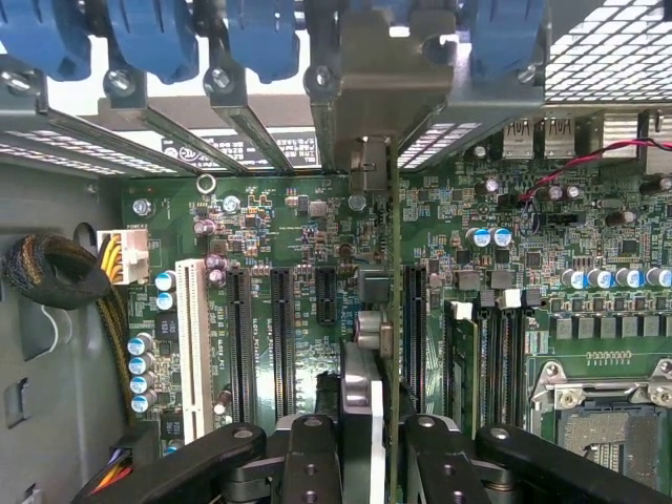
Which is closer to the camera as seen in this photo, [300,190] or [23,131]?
[23,131]

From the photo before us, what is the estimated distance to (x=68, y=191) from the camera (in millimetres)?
163

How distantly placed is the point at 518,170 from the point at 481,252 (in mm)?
41

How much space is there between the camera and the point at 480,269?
194mm

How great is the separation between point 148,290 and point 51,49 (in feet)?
0.45

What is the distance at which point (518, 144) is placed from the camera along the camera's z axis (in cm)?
17.5

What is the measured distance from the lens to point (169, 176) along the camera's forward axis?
18.9 centimetres

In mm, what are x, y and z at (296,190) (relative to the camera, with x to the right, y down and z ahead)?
(-18, -31, 191)

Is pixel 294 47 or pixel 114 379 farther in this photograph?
pixel 114 379

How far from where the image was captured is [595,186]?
19.2 centimetres

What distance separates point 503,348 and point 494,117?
0.443 feet

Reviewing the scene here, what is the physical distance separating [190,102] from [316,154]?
73 mm

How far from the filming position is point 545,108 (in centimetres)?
15.8

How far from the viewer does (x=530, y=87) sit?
0.271 ft

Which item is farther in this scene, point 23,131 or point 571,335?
point 571,335

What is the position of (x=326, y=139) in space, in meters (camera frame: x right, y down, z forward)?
(-0.003, -0.034, 0.121)

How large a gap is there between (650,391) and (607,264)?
65mm

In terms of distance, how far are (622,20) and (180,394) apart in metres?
0.21

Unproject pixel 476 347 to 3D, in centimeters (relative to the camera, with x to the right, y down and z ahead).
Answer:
(6.0, 3.8, 17.4)

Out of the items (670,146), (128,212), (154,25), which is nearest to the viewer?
(154,25)

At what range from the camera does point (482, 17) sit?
0.07m

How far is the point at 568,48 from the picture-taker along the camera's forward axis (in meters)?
0.11

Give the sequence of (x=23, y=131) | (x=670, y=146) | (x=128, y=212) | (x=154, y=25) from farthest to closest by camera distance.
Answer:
(x=128, y=212)
(x=670, y=146)
(x=23, y=131)
(x=154, y=25)
